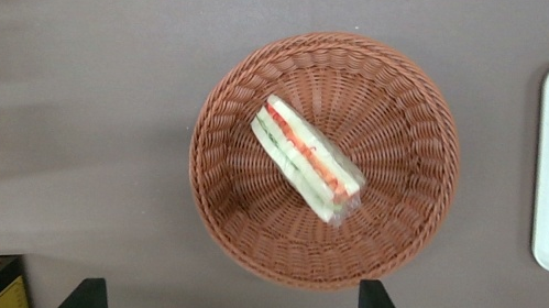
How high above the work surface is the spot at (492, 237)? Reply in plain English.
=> It's 0.0 centimeters up.
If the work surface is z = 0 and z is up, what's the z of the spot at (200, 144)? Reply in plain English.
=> Its height is 5.8 centimeters.
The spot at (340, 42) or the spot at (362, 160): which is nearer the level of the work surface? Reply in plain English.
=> The spot at (362, 160) is lower.
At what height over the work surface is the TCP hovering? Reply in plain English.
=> The tips are 35.8 centimeters up.
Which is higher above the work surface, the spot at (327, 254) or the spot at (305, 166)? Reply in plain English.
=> It's the spot at (305, 166).
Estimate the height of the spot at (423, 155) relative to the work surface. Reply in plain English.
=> Its height is 2.8 centimeters.
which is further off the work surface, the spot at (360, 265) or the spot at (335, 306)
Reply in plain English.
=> It's the spot at (360, 265).
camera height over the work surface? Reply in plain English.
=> It's 50.4 centimeters up.
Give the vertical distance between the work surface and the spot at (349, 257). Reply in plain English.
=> It's 3.0 centimeters up.
